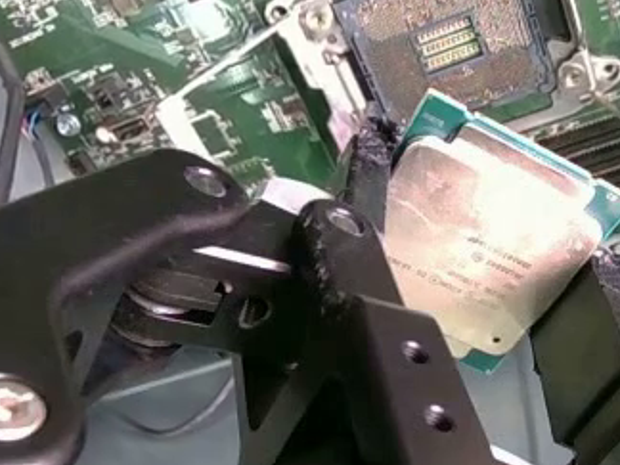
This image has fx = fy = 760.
### Need the closer of the spot at (6, 259) and the spot at (511, 259) to the camera.
The spot at (6, 259).

### How far into the scene is the spot at (395, 199), counting from the camera?
14.3 centimeters.

### Work out whether the spot at (561, 377) or the spot at (33, 339) is the more distant one.
The spot at (561, 377).

### Find the depth of the spot at (270, 62).
26.0 centimeters.

### Depth of the spot at (328, 73) from the viewer?
25.0 centimeters.

### Next, the distance between the spot at (511, 259) and the spot at (6, 259).
9.2 centimeters.

